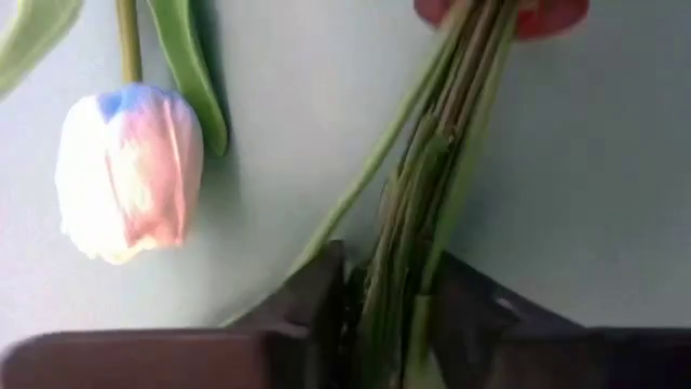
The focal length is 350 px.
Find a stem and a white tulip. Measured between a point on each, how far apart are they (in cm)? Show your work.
Stem: pixel (133, 74), depth ≈ 10.2 cm
White tulip: pixel (131, 156), depth ≈ 8.6 cm
Gap across the image ≈ 2.8 cm
Depth gap = 10.2 - 8.6 = 1.6 cm
Straight-line distance = √(gap across the image² + depth gap²) = √(2.8² + 1.6²) = 3.2 cm
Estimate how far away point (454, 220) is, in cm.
9.8
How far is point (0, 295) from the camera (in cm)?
12.8
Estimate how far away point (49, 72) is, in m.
0.114
